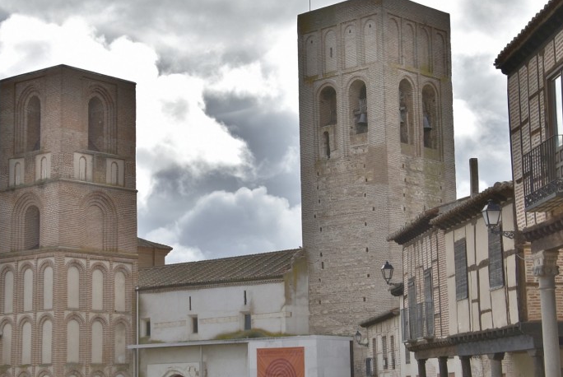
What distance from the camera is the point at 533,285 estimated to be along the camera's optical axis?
2058 cm

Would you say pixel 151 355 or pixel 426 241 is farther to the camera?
pixel 151 355

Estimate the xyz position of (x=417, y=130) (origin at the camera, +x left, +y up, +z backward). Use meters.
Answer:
(-6.50, 2.77, -50.73)

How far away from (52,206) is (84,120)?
5088 millimetres

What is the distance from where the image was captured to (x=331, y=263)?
48.6m

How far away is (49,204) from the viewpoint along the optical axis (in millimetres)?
52278

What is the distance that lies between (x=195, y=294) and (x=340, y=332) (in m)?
7.77

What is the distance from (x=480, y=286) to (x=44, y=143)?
1381 inches

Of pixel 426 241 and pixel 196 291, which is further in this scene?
pixel 196 291

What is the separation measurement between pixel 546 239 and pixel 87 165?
3983 centimetres

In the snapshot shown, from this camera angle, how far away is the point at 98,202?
5414cm

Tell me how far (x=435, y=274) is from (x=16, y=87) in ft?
116

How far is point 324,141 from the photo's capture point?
167 feet

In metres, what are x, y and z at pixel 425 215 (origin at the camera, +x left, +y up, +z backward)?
(-3.65, -0.68, -26.99)

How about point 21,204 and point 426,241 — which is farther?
point 21,204

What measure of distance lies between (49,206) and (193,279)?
8.11 metres

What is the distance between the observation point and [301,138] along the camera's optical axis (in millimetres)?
51687

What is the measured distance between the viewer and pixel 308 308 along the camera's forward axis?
159 ft

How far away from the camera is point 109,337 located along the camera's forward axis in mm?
52124

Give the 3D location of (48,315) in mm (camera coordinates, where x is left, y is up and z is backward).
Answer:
(11281, -6172, -50895)

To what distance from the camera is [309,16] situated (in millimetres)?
52999
